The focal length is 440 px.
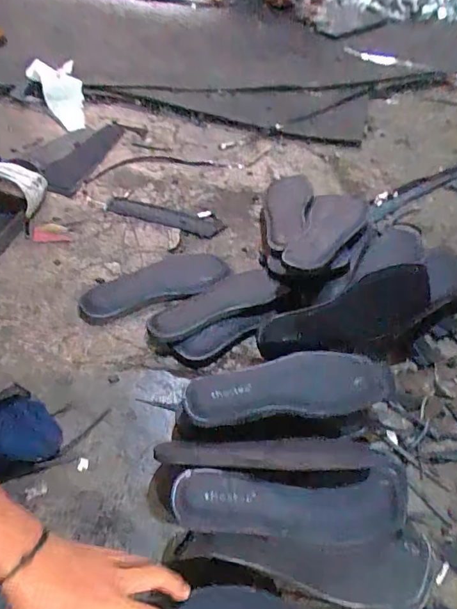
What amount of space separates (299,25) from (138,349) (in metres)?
1.362

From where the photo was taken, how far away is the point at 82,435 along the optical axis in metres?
0.549

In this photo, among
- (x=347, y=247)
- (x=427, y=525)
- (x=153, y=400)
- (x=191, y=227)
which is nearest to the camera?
(x=427, y=525)

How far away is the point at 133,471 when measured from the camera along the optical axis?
1.716 ft

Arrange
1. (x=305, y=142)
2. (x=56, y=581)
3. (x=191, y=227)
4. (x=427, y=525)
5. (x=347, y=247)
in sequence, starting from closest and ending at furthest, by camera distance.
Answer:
1. (x=56, y=581)
2. (x=427, y=525)
3. (x=347, y=247)
4. (x=191, y=227)
5. (x=305, y=142)

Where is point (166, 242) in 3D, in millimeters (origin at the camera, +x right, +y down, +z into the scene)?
(-112, -108, 821)

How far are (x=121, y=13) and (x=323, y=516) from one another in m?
1.523

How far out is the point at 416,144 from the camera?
3.426 ft

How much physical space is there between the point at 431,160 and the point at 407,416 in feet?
2.146

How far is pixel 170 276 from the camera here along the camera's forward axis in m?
0.747

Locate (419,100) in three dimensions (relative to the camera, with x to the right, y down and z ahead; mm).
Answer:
(476, -502, 1149)

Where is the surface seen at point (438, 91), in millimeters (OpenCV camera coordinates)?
(546, -547, 1203)

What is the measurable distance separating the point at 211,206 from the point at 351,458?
1.960 feet

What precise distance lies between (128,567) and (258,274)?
496 millimetres

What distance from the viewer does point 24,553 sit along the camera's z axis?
0.324 metres

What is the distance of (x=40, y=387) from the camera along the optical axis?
23.27 inches

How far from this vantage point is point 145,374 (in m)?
0.616

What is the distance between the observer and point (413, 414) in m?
0.603

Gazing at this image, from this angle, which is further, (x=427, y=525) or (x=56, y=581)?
(x=427, y=525)

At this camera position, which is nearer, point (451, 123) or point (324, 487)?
point (324, 487)

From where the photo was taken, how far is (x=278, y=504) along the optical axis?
0.429 meters

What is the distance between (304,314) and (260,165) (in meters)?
0.492

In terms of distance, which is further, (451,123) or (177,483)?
(451,123)
